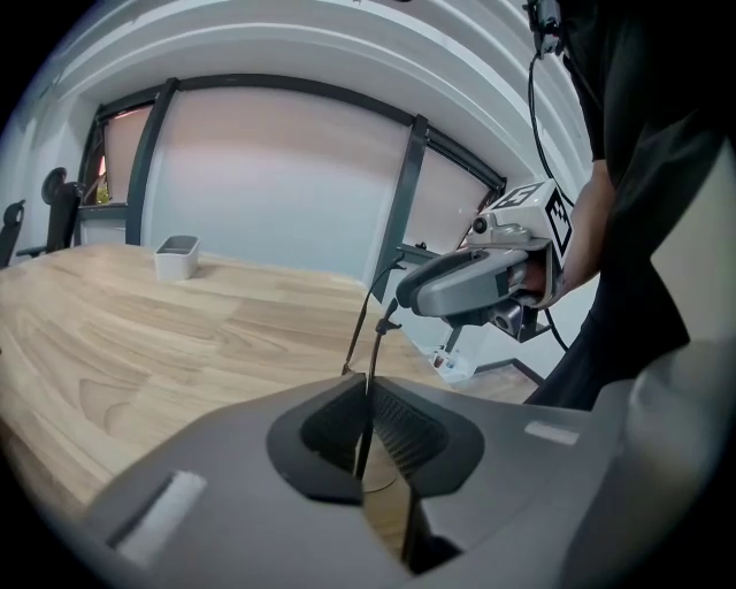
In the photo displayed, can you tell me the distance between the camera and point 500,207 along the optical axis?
0.489ft

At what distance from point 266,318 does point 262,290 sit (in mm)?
136

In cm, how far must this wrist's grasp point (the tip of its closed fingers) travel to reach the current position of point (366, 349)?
16.2

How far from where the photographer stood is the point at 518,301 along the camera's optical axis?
143 millimetres

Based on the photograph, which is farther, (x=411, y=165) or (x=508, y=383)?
(x=508, y=383)

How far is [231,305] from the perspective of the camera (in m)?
0.274

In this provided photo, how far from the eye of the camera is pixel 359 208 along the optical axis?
1.017m

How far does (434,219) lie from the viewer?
4.057ft

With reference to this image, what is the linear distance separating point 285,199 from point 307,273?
0.582 metres

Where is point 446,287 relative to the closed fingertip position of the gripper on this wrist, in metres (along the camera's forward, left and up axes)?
(0.006, -0.048, 0.057)

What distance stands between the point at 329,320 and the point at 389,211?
3.189 feet

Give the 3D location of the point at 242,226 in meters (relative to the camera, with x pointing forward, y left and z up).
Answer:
(0.851, 0.731, 0.383)

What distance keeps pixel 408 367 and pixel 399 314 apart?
108.1 cm

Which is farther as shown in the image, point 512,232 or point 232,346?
point 232,346

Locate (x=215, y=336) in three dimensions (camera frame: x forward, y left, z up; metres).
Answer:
(0.189, 0.207, -0.062)

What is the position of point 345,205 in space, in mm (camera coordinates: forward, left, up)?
(986, 132, 524)

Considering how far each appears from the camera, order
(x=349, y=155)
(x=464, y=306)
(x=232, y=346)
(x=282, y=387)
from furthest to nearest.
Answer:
(x=349, y=155) → (x=232, y=346) → (x=282, y=387) → (x=464, y=306)

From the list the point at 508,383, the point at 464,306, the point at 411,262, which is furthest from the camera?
the point at 508,383

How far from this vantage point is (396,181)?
3.330ft

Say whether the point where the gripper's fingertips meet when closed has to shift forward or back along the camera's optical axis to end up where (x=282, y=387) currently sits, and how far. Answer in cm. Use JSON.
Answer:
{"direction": "forward", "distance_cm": 4.9}

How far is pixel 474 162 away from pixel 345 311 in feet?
4.928

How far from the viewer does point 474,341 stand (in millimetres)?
1331

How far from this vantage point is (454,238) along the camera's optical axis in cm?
135.6

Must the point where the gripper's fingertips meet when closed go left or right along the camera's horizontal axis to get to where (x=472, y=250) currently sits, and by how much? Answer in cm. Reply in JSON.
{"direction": "right", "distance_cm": 10.6}

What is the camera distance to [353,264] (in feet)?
3.711

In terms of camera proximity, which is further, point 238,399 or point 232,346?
point 232,346

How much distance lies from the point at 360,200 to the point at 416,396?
1.114 m
